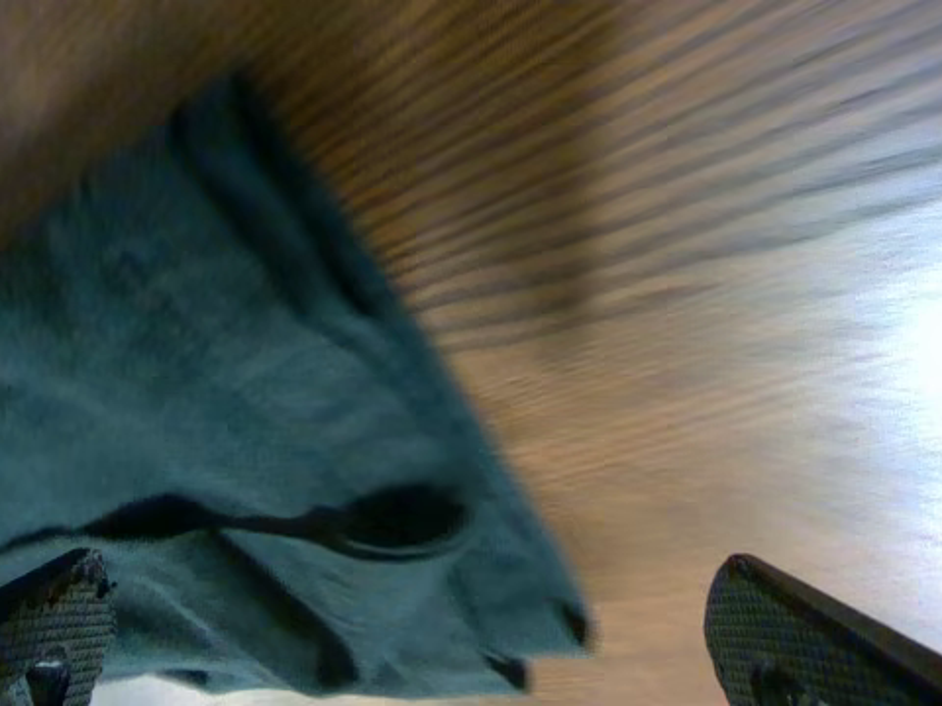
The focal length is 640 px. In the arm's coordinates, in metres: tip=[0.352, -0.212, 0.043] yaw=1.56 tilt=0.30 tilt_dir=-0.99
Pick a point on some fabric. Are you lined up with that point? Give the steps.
Fabric: at (169, 401)
Where the gripper would land: (473, 377)
Error right in the image ~ -0.077 m
Error up in the image ~ -0.019 m
Image right, in the arm's axes = (cos(yaw), sin(yaw)) = (cos(1.56), sin(1.56)) = (0.011, 1.000)
Image up, in the arm's axes = (-sin(yaw), cos(yaw)) = (-1.000, 0.011)
Move = error right * image right + error up * image up = -0.077 * (0.011, 1.000) + (-0.019) * (-1.000, 0.011) = (0.018, -0.077) m
Goal = tip + move = (0.352, -0.212) + (0.018, -0.077) = (0.370, -0.289) m
Length of the move = sqrt(0.018**2 + (-0.077)**2) = 0.079 m
Lined up (within 0.02 m)? 0.079 >= 0.02, so no
